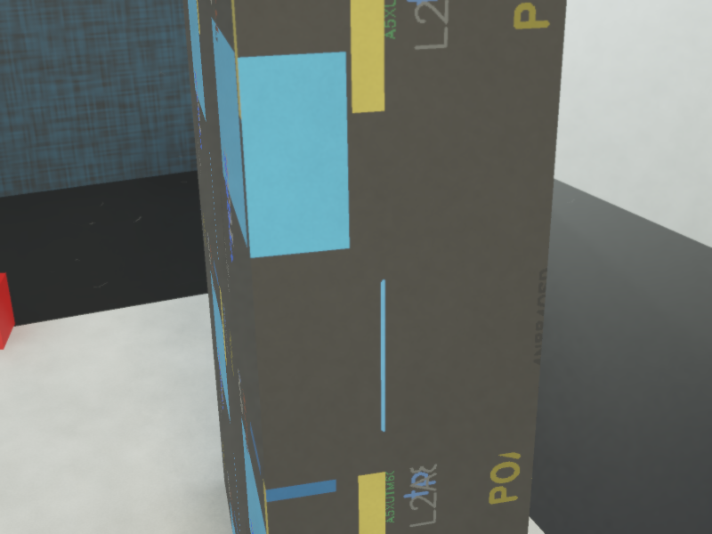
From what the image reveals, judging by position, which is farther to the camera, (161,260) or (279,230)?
(161,260)

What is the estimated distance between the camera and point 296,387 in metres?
0.172

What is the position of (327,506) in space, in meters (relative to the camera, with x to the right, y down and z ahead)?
(-0.006, 0.049, 0.184)

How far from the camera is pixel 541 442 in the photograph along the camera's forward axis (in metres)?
0.425

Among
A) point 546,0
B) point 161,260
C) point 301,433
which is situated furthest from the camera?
point 161,260

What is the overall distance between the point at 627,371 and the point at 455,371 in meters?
0.334

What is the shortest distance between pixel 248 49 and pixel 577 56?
97.96 inches

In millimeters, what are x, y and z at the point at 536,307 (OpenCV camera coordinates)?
(36, 8, 177)

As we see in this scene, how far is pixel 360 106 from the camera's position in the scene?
154mm

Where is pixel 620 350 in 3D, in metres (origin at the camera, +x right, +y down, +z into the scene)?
(0.150, 0.047, 0.508)

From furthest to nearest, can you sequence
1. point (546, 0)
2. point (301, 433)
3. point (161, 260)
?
point (161, 260) > point (301, 433) > point (546, 0)

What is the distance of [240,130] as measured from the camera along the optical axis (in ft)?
0.504

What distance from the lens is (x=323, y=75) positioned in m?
0.150

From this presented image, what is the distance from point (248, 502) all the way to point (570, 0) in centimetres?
242.0

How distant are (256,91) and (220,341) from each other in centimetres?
16.7

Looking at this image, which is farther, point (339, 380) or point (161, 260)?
point (161, 260)

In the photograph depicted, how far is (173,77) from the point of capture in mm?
810

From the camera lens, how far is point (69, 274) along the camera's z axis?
24.45 inches

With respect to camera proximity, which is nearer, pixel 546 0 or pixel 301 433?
pixel 546 0

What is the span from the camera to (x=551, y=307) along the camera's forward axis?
561mm

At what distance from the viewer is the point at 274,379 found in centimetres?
17.0

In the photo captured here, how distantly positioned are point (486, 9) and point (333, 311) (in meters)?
0.060

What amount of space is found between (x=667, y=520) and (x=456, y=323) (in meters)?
0.244
